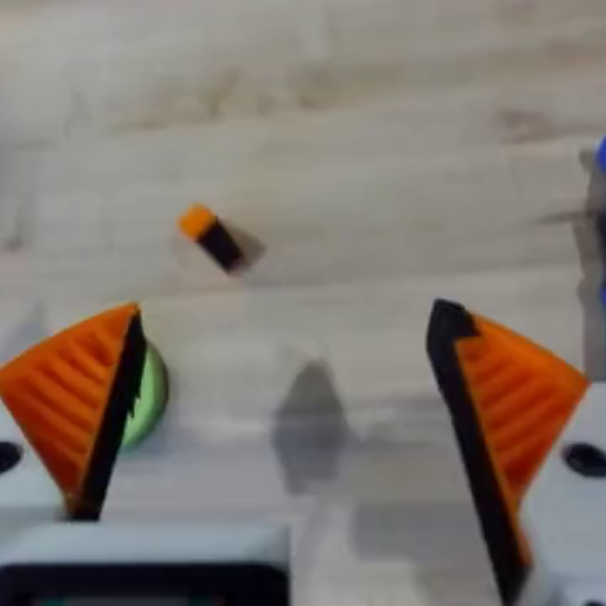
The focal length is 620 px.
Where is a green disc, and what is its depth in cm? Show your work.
Pixel: (155, 388)
Edge pixels: (137, 444), (160, 357)
Apparent size = sqrt((160 - 137)^2 + (444 - 357)^2) = 90 px
True size: about 5.8 cm
Depth = focal length * true size / apparent size = 620 * 5.8 / 90 = 40.0 cm
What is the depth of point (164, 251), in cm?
44.8
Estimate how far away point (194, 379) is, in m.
0.423
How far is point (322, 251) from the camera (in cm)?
42.9
